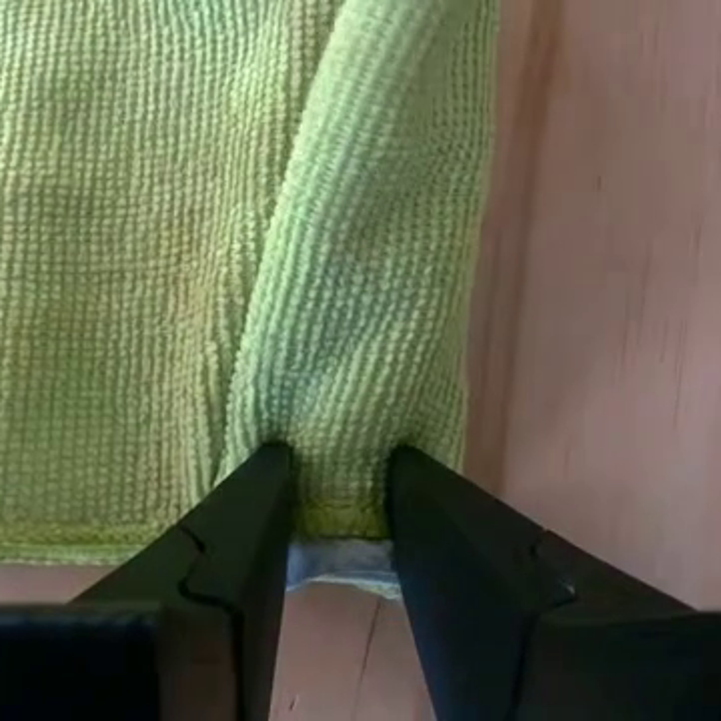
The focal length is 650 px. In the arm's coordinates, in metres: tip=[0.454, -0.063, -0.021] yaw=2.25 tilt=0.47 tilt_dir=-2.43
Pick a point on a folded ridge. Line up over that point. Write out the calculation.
Folded ridge: at (351, 411)
Where the gripper would land: (351, 479)
Gap right in the image ≈ -0.001 m
Gap up in the image ≈ 0.011 m
Image right, in the arm's axes = (cos(yaw), sin(yaw)) = (cos(2.25), sin(2.25)) = (-0.628, 0.778)
Image up, in the arm's axes = (-sin(yaw), cos(yaw)) = (-0.778, -0.628)
Move = gap right · image right + gap up · image up = -0.001 · (-0.628, 0.778) + 0.011 · (-0.778, -0.628) = (-0.008, -0.008) m
Goal = tip + move = (0.454, -0.063) + (-0.008, -0.008) = (0.446, -0.071) m
Distance to move = √((-0.008)² + (-0.008)²) = 0.011 m
Lined up before moving (within 0.02 m)? 0.011 < 0.02, so yes
